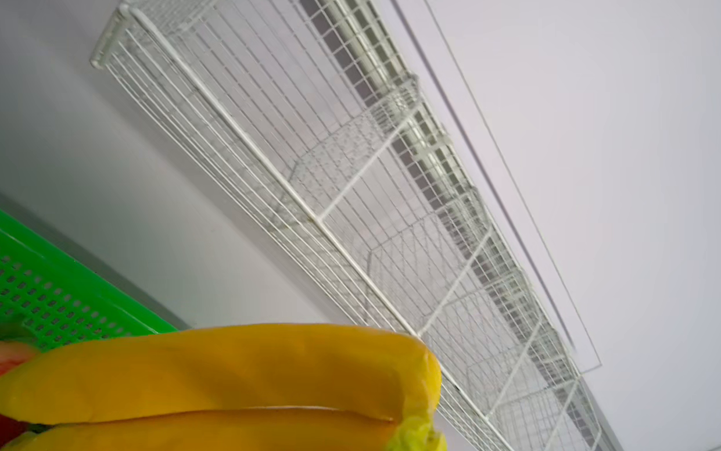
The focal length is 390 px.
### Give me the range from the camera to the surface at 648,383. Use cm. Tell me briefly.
Measured from the camera, the surface at 648,383 is 54.2 cm away.

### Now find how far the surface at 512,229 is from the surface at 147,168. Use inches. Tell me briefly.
Measured in 3D, the distance from the surface at 147,168 to the surface at 512,229 is 14.4 in.

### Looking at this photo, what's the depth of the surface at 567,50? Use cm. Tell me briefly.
From the lens, the surface at 567,50 is about 33.3 cm away.

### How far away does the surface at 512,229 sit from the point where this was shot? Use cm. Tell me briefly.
The depth of the surface at 512,229 is 41.4 cm.

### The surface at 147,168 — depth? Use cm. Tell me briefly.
In this image, the depth of the surface at 147,168 is roughly 40.2 cm.

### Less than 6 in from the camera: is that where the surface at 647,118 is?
No.

